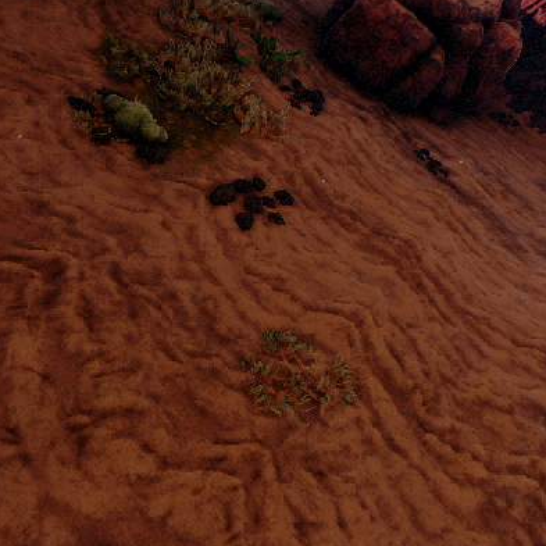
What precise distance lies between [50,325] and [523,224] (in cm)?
572

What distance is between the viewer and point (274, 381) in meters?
2.48

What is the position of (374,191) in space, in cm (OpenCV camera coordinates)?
(99, -84, 466)

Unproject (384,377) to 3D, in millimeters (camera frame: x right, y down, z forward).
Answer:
(673, 647, 2920)

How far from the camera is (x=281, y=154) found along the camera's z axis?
4.17 metres

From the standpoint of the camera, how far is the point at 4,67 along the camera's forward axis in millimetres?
3125

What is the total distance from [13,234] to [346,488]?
2.15 metres

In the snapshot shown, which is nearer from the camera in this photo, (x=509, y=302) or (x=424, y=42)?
(x=509, y=302)

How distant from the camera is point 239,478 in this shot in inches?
79.4

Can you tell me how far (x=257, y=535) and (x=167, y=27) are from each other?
16.7 feet

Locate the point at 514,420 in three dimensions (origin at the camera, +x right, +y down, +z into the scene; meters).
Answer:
(1.58, 0.98, 3.23)

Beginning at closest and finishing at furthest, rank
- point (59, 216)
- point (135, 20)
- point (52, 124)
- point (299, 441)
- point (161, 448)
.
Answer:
1. point (161, 448)
2. point (299, 441)
3. point (59, 216)
4. point (52, 124)
5. point (135, 20)

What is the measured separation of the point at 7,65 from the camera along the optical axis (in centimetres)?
314

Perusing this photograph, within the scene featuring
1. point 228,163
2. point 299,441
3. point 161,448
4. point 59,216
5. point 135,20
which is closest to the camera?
point 161,448

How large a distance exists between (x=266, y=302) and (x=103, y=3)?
4.04 metres

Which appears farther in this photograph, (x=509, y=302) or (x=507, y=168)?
(x=507, y=168)

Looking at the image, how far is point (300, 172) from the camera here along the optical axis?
4.12m

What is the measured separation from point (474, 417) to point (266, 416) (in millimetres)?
1550

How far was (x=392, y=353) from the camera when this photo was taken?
3107 mm

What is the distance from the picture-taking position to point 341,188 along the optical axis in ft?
14.1

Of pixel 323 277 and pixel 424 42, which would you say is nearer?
pixel 323 277

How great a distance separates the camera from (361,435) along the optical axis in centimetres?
252

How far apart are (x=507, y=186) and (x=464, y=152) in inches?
30.0
